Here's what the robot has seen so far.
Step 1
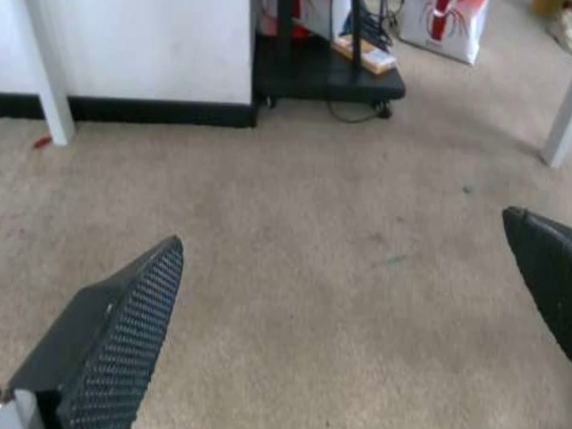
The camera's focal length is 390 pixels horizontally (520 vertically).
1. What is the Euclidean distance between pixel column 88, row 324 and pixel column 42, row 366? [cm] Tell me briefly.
About 1.0 cm apart.
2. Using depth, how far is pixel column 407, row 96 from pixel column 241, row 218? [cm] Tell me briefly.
I'd say 65.7 cm.
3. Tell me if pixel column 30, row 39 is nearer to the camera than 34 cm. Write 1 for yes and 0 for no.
0
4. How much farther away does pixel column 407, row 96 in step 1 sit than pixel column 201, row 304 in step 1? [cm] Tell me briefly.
That's about 51.7 cm.
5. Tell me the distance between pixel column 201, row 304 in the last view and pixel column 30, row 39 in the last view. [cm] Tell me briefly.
approx 53.6 cm
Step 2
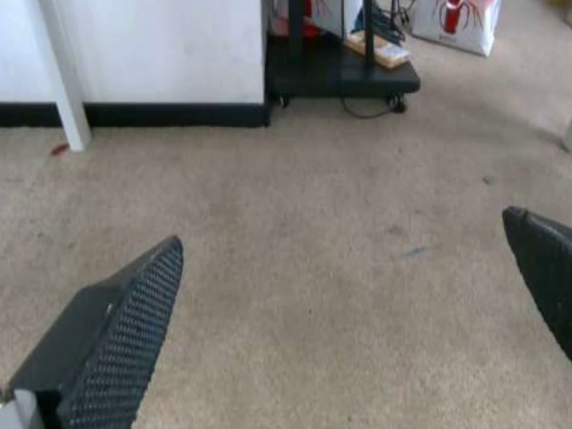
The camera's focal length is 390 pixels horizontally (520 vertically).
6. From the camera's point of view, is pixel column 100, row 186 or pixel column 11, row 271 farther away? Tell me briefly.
Pixel column 100, row 186 is further away.
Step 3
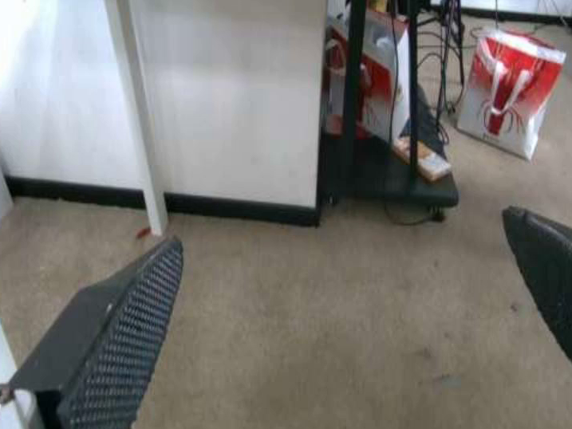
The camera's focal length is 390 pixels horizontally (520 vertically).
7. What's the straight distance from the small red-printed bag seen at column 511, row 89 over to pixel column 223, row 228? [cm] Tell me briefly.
It comes to 105.6 cm.
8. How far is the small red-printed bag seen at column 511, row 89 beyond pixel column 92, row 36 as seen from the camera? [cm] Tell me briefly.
Something like 37.7 cm.
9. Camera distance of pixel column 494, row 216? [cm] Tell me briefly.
Roughly 114.7 cm.
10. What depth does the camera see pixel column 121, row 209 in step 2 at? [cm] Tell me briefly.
Close to 76.8 cm.
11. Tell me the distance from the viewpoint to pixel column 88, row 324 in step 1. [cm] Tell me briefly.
I'd say 8.6 cm.
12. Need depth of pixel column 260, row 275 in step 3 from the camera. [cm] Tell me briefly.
Somewhere near 97.3 cm.
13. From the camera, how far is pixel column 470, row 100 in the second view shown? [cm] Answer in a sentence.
Pixel column 470, row 100 in the second view shown sits about 109.6 cm away.
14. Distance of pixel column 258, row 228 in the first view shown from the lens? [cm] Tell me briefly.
That's 75.4 cm.
